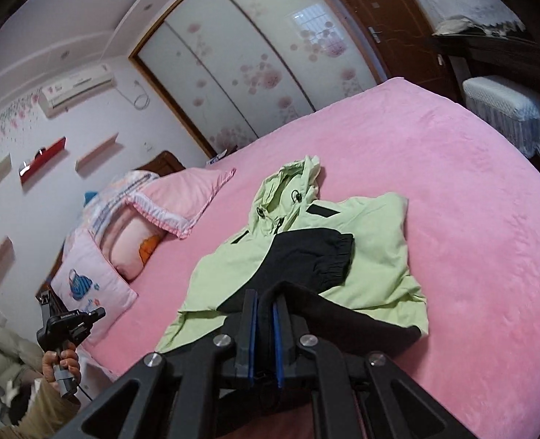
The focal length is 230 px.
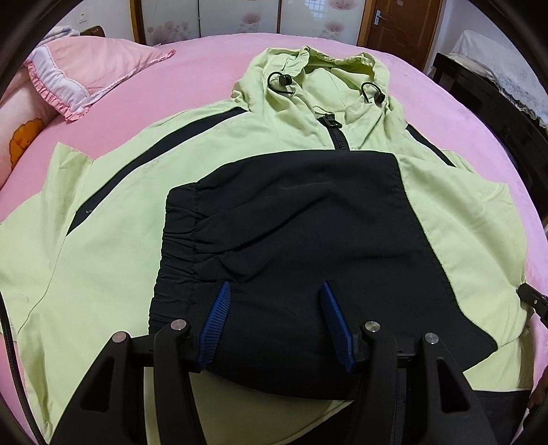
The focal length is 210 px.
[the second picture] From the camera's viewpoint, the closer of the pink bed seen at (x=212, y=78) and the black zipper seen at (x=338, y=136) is the black zipper.
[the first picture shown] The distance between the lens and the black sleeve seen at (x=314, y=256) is 0.39 m.
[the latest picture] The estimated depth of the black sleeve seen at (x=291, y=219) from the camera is 0.13 m.
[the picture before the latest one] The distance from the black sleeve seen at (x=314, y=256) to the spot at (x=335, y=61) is 2.01 m.
